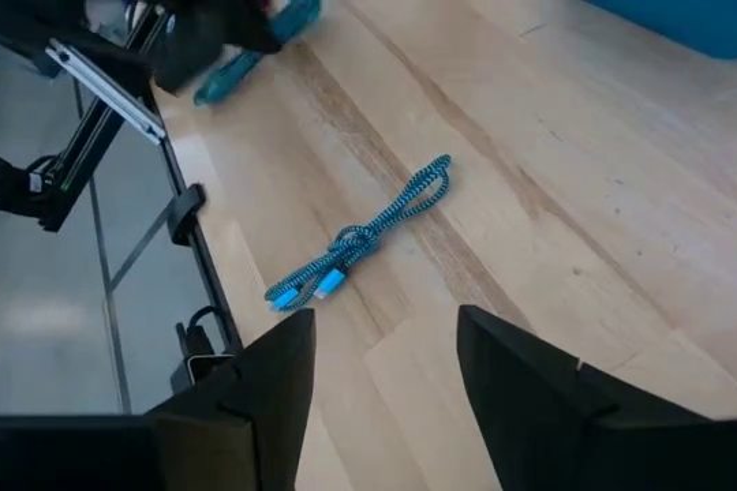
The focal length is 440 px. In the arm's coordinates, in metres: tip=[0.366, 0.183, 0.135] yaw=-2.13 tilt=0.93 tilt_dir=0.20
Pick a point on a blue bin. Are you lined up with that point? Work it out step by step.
Blue bin: pixel (726, 27)
Where the gripper would land if it went straight down: (559, 341)
Gap right in the image ≈ 0.081 m
Gap up in the image ≈ 0.114 m
Image right, in the arm's axes = (cos(yaw), sin(yaw)) = (cos(-2.13), sin(-2.13)) = (-0.531, -0.848)
Image up, in the arm's axes = (-sin(yaw), cos(yaw)) = (0.848, -0.531)
Move = gap right * image right + gap up * image up = 0.081 * (-0.531, -0.848) + 0.114 * (0.848, -0.531) = (0.054, -0.129) m
New position = tip + move = (0.366, 0.183) + (0.054, -0.129) = (0.420, 0.054) m
Length of the move = sqrt(0.054^2 + (-0.129)^2) = 0.140 m
Lined up (within 0.02 m)? 0.140 >= 0.02, so no
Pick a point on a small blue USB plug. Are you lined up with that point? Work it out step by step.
Small blue USB plug: pixel (335, 278)
Where the gripper would land if it went straight down: (559, 341)
Gap right in the image ≈ -0.128 m
Gap up in the image ≈ 0.044 m
Image right, in the arm's axes = (cos(yaw), sin(yaw)) = (cos(-2.13), sin(-2.13)) = (-0.531, -0.848)
Image up, in the arm's axes = (-sin(yaw), cos(yaw)) = (0.848, -0.531)
Move = gap right * image right + gap up * image up = -0.128 * (-0.531, -0.848) + 0.044 * (0.848, -0.531) = (0.105, 0.085) m
New position = tip + move = (0.366, 0.183) + (0.105, 0.085) = (0.471, 0.268) m
Length of the move = sqrt(0.105^2 + 0.085^2) = 0.135 m
Lined up (within 0.02 m)? 0.135 >= 0.02, so no
